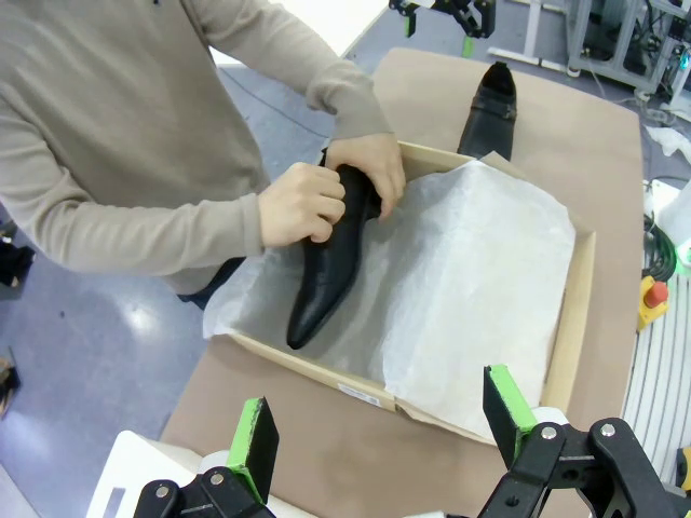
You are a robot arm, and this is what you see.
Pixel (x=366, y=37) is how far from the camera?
Its depth is about 88.6 in.
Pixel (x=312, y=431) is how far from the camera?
Its depth is about 19.1 in.
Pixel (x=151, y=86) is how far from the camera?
Its depth is about 18.4 in.
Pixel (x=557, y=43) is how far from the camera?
Its depth is about 81.0 in.
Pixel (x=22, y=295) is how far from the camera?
Its depth is about 75.7 in.
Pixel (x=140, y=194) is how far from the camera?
Its depth is about 21.2 in.
